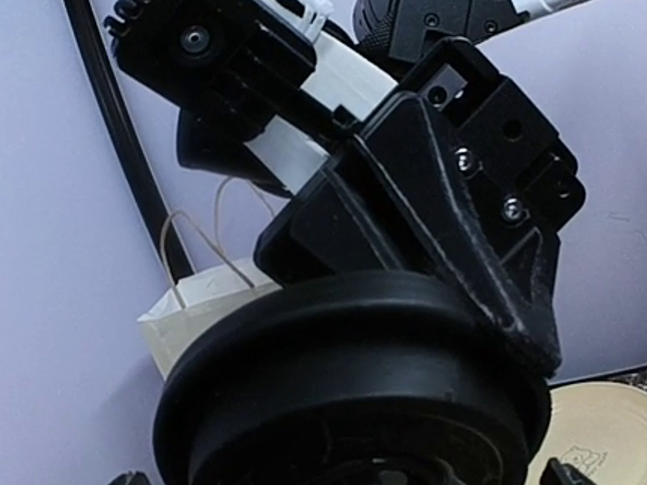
What's the depth to the surface at column 175, row 219? Use inches. Tell me briefly. I'd say 31.8 inches.
The surface at column 375, row 56 vs the lid at column 348, row 454, which is nearer the lens? Tell me briefly. The lid at column 348, row 454 is nearer the lens.
Need depth of the surface at column 449, row 192 from the camera. Use inches. Tell me briefly. The surface at column 449, row 192 sits about 4.3 inches away.
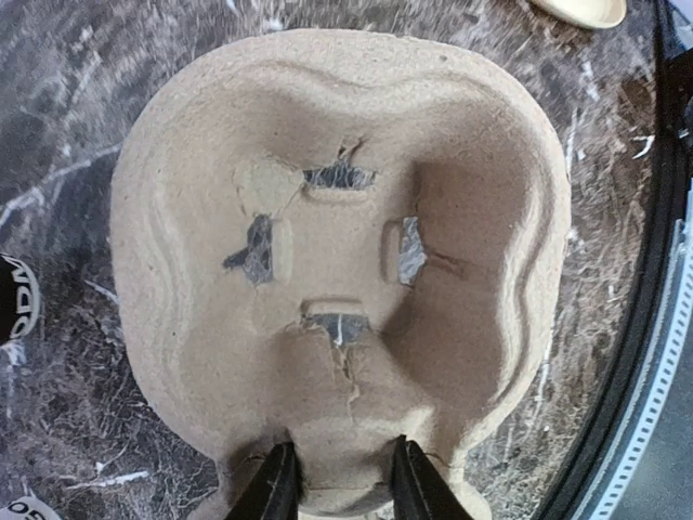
What's the depth to the surface at column 592, row 250? Use inches. Tell me briefly. I'd say 10.4 inches.
The surface at column 315, row 112 vs the surface at column 47, row 232, which is nearer the lens? Tell me briefly. The surface at column 315, row 112 is nearer the lens.
Need depth of the surface at column 59, row 342 from the camera. Use inches. Tell me briefly. The surface at column 59, row 342 sits about 8.4 inches away.
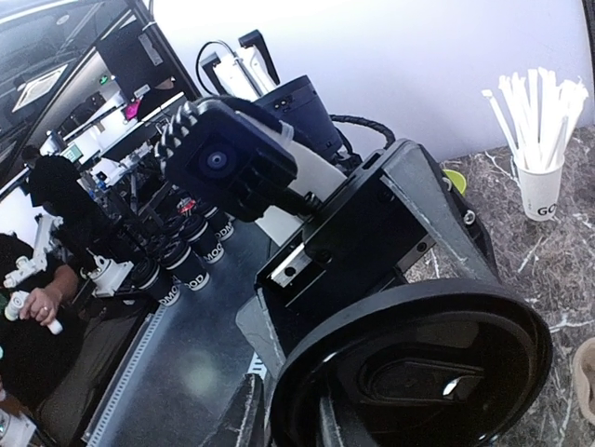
What's the depth to the surface at column 438, row 15? Use inches. Tell me briefly. I'd say 20.7 inches.
The surface at column 493, row 122 vs the lid at column 417, row 372, which is nearer the lens? Tell me briefly. The lid at column 417, row 372 is nearer the lens.
Need depth of the surface at column 201, row 400 from the camera. Use inches. Tell me briefly. The surface at column 201, row 400 sits about 19.4 inches away.
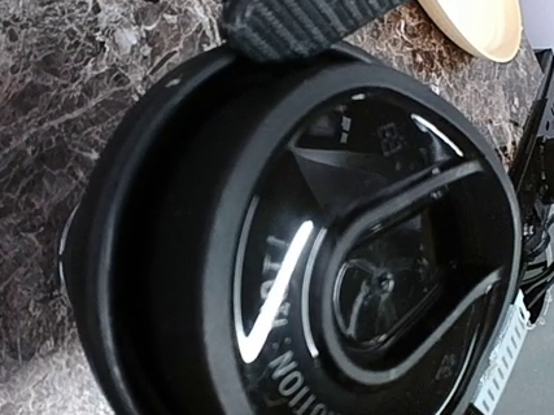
What's the depth to the round black lid at column 325, row 292? Use inches. Tell me briefly. I'd say 2.4 inches.
The surface at column 52, row 402 vs the surface at column 524, row 230, which is nearer the lens? Tell me briefly. The surface at column 52, row 402 is nearer the lens.
Need depth of the surface at column 107, row 4 from the camera. Use inches. Tell me briefly. The surface at column 107, row 4 sits about 6.4 inches away.
